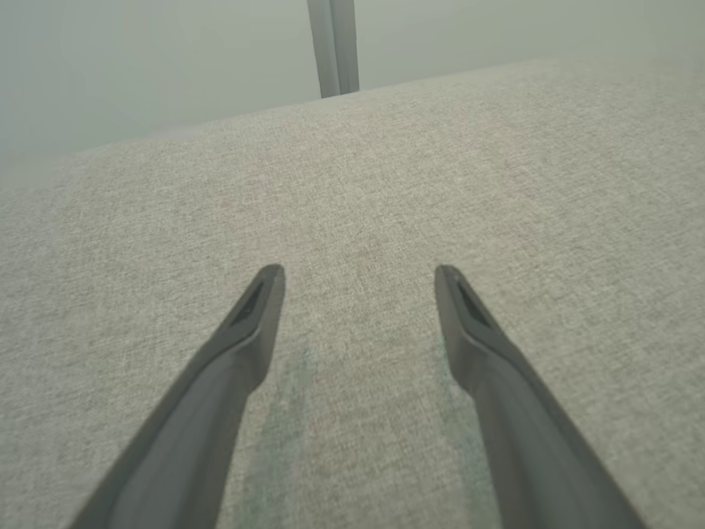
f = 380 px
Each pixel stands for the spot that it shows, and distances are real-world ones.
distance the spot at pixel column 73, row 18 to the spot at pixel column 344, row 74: 37 cm
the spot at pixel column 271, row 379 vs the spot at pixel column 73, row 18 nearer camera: The spot at pixel column 271, row 379
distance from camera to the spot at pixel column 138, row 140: 28 cm
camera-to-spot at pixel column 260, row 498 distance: 10 cm
